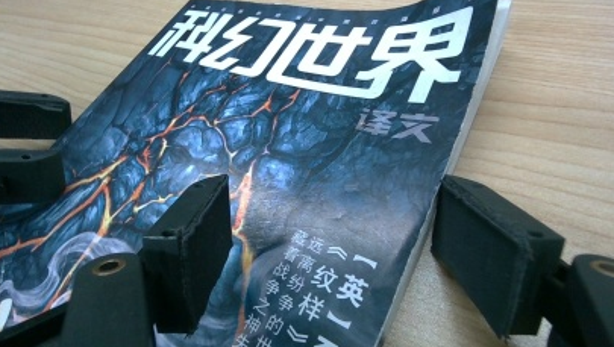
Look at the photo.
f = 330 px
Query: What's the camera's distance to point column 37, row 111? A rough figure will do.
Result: 16 centimetres
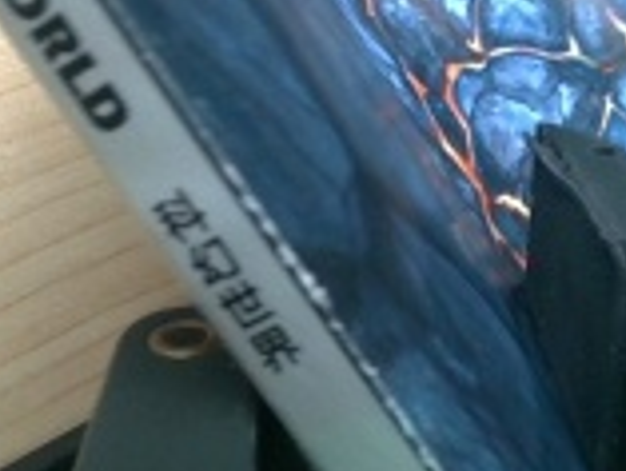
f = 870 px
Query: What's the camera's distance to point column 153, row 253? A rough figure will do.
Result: 18 centimetres
